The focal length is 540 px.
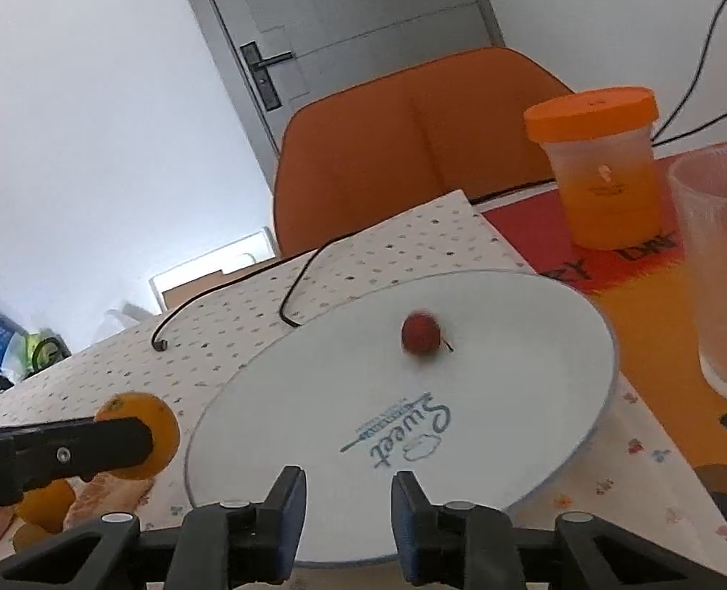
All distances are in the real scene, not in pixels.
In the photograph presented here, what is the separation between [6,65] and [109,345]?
1551 millimetres

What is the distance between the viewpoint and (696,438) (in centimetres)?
18.7

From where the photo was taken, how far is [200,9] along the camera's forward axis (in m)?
1.46

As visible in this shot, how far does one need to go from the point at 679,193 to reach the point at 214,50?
5.306 feet

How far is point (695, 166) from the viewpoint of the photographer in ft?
0.66

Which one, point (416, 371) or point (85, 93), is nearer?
point (416, 371)

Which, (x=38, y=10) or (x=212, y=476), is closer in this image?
(x=212, y=476)

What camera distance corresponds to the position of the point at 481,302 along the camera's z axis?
290 millimetres

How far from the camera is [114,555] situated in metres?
0.07

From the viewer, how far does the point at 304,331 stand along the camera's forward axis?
0.32m

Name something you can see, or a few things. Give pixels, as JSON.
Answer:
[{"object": "orange", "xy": [164, 434]}]

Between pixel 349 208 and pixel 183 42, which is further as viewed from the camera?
pixel 183 42

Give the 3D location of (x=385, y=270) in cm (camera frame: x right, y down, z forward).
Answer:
(1.9, -2.1, 46.0)

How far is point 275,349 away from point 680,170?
234 millimetres

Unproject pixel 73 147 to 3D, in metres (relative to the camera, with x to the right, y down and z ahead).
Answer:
(-0.964, -0.522, 1.593)

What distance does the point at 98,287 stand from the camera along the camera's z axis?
1.77 m

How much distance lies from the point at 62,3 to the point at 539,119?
1.76 m

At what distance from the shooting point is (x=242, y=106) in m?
1.58
